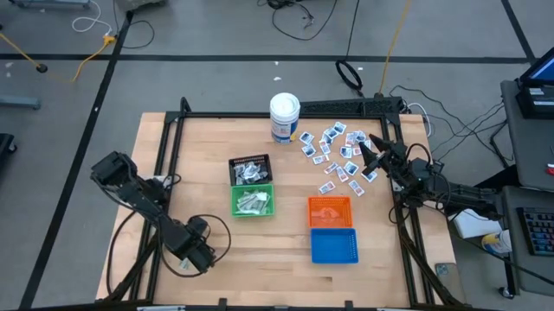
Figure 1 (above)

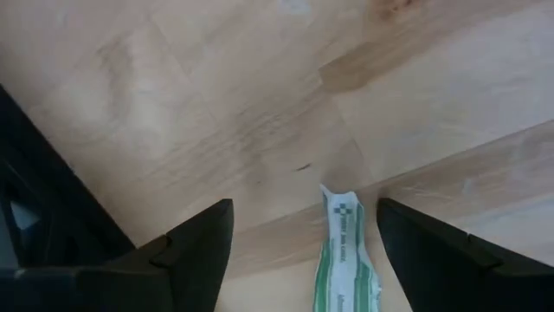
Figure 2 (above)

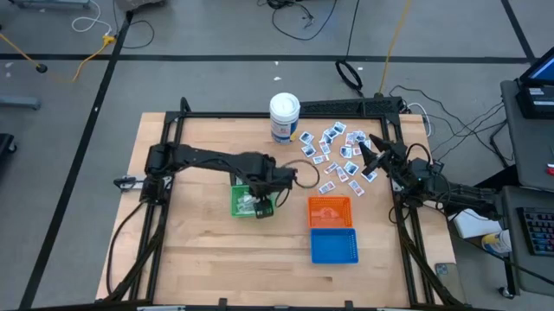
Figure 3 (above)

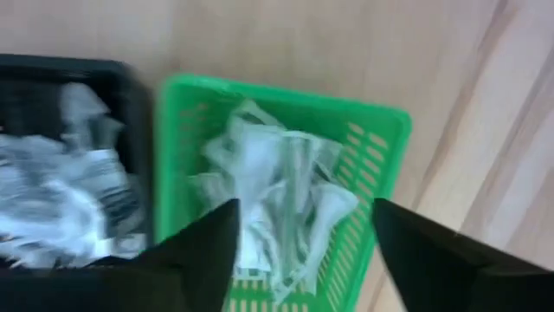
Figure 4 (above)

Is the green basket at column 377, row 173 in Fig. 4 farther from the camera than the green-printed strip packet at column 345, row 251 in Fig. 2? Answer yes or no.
yes
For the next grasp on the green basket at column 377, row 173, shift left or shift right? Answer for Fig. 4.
right
